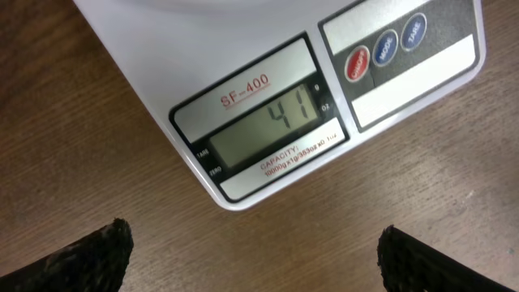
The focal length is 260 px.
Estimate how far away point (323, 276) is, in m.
0.169
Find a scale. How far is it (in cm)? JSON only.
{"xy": [272, 80], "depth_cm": 11.4}
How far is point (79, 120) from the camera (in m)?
0.129
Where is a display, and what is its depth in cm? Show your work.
Location: (280, 118)
Edge pixels: (218, 153), (310, 100)
Span in pixels = sqrt((310 - 218)^2 + (153 - 100)^2) = 106 px
True span: about 4.9 cm
Distance = focal length * true span / span in pixels = 260 * 4.9 / 106 = 12.0 cm
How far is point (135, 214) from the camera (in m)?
0.144
